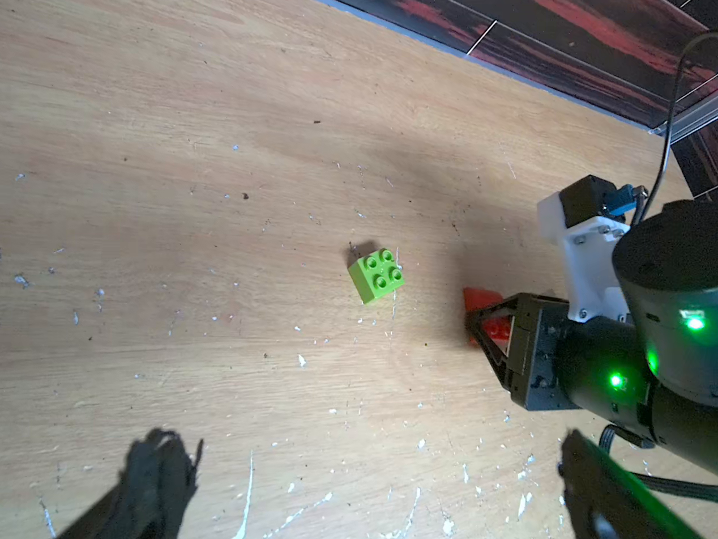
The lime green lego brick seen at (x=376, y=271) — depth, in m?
roughly 0.300 metres

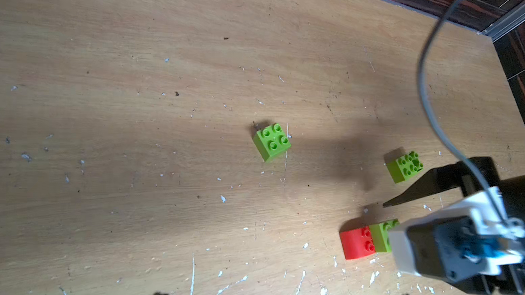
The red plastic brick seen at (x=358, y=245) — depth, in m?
roughly 0.275 metres

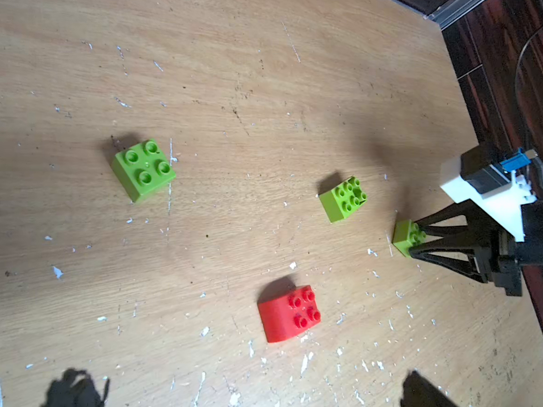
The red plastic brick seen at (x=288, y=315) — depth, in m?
roughly 0.258 metres

